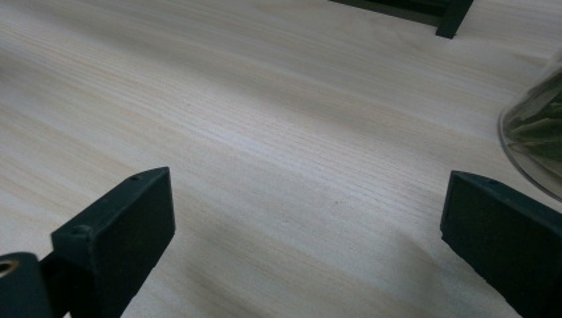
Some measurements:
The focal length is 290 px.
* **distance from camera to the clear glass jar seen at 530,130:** 0.115 m
